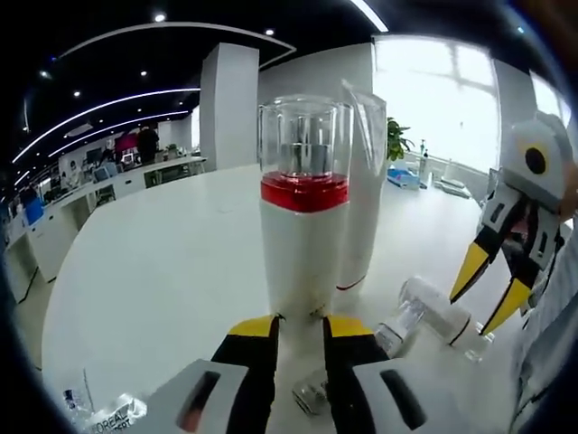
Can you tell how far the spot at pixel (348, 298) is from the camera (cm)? ~17.4 centimetres.
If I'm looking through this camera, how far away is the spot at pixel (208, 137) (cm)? ~209.2 centimetres.
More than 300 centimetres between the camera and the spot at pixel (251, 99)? No.
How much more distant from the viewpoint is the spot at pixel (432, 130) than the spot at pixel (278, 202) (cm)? ~143.0 centimetres.
